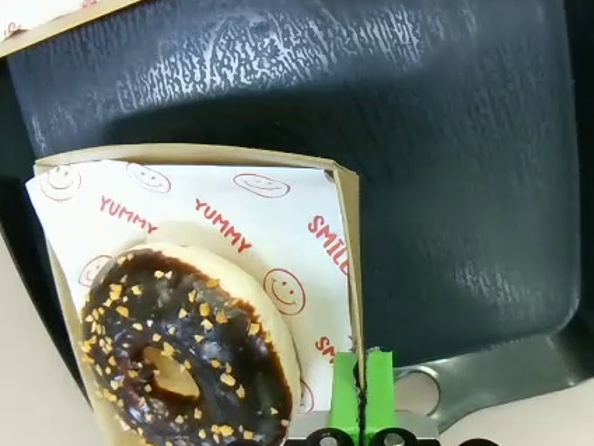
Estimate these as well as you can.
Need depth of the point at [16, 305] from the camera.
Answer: ~26.6cm
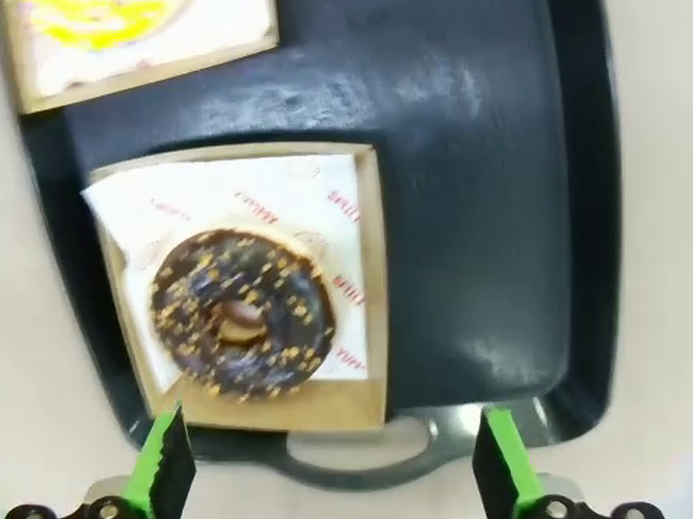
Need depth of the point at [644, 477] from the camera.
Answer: ~30.6cm
